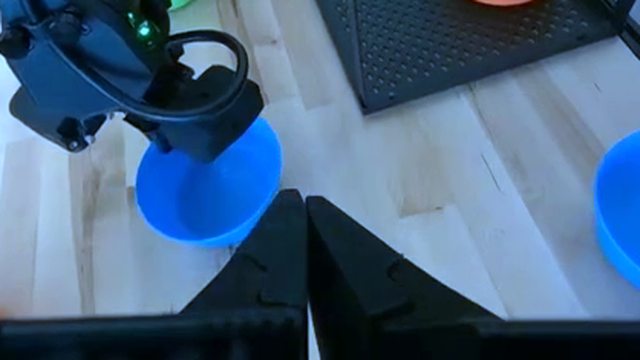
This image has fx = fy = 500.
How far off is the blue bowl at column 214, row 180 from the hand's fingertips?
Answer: The blue bowl at column 214, row 180 is located 31.9 cm from the end effector's fingertips.
